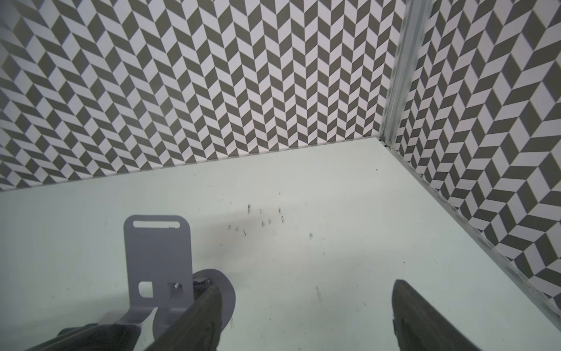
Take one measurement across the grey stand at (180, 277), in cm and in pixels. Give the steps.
Actual size: about 10.4 cm
Edges: (127, 275), (229, 280)
Size in pixels = sqrt((229 - 127)^2 + (280 - 275)^2) = 102 px
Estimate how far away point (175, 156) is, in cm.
44.4
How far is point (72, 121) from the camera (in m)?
0.371
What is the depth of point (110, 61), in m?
0.331
